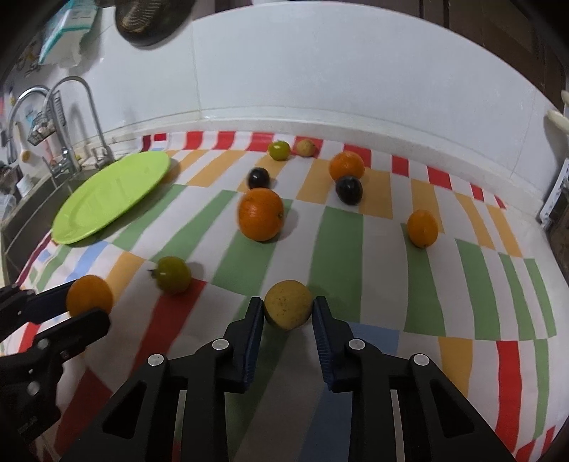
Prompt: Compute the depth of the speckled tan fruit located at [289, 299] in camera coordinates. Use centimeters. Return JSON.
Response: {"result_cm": 11.2}

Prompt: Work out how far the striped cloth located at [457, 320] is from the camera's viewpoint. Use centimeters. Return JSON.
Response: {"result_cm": 12.6}

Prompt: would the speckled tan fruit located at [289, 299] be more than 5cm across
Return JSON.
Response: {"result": false}

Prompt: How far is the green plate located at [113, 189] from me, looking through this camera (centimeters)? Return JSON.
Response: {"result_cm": 25.3}

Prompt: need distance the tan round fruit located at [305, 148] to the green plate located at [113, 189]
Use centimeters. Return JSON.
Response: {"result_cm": 30.0}

